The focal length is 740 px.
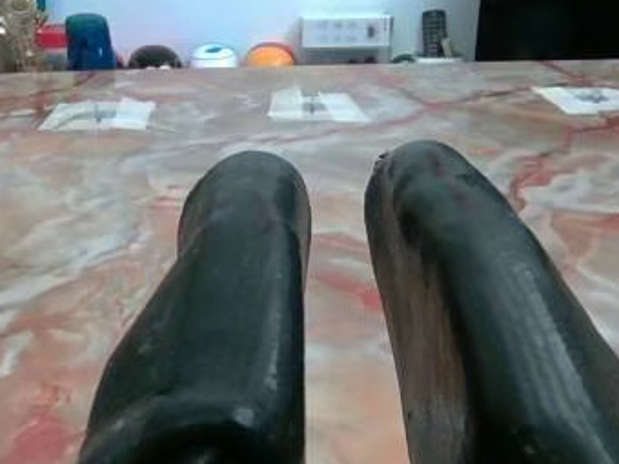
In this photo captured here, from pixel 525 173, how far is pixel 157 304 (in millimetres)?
537

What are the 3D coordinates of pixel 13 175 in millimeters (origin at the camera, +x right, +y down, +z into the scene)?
(-238, -45, 589)

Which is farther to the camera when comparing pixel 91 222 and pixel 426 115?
pixel 426 115

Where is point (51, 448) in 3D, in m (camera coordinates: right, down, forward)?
(-0.104, 0.087, 0.289)

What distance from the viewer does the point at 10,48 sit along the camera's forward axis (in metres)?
1.33

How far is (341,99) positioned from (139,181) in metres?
0.30

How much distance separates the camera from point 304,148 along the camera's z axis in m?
0.65

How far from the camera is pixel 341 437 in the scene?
0.29 metres

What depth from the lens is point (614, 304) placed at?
388 mm

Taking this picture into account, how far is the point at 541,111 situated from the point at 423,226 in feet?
2.35

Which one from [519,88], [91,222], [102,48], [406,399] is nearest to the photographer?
[406,399]

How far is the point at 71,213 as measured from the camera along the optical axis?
20.15 inches

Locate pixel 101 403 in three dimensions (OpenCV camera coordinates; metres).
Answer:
(-0.020, 0.017, 0.070)

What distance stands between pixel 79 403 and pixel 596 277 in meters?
0.29

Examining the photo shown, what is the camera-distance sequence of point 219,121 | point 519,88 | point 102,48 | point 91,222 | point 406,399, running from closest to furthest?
point 406,399 < point 91,222 < point 219,121 < point 519,88 < point 102,48

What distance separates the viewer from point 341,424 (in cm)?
29.9

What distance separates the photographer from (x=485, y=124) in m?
0.70

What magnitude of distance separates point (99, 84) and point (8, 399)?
0.62m

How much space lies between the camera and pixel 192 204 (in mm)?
89

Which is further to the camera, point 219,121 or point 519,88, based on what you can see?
point 519,88

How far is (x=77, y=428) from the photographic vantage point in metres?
0.30

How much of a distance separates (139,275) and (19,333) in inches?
3.12
